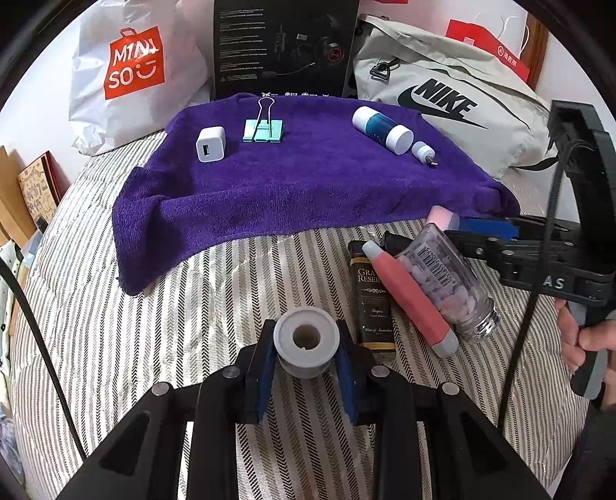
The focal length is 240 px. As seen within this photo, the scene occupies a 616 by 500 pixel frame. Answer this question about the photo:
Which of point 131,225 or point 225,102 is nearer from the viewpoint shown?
point 131,225

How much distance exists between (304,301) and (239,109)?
0.253 meters

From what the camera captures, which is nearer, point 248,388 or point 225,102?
point 248,388

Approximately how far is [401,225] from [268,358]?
0.494 ft

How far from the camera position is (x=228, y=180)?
19.0cm

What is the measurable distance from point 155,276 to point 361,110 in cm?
28.7

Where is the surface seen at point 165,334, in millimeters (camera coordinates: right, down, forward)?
(-82, 40, 119)

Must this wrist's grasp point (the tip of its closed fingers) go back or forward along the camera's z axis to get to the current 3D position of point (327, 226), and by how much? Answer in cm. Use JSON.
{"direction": "forward", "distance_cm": 3.7}

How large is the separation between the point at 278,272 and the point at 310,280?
0.020 metres

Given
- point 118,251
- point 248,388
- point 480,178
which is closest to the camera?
point 248,388

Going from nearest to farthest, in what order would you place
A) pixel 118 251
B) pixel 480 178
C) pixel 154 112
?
pixel 118 251, pixel 480 178, pixel 154 112

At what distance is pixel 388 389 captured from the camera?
0.216ft

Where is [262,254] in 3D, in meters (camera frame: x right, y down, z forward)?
(-0.028, -0.008, 0.155)

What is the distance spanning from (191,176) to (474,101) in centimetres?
39.1

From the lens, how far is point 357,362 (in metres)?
0.084

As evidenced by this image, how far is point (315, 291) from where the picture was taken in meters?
0.143

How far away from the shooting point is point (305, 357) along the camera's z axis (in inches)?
3.62

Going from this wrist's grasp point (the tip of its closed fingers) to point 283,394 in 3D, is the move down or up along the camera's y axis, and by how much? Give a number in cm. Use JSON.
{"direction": "down", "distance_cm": 3.0}

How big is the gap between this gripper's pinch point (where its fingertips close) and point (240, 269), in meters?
0.055

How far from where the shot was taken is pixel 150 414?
0.164ft

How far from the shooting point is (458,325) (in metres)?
0.125

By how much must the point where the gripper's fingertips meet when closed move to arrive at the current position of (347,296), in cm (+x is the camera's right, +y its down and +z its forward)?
(2.7, -1.7, 1.3)

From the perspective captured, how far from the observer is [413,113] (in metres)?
0.271

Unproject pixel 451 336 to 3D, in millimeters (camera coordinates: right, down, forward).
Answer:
(89, 42, 118)

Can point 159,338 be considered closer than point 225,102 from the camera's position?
Yes

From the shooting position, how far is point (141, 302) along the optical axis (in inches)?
5.00

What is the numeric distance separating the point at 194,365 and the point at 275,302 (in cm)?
6.0
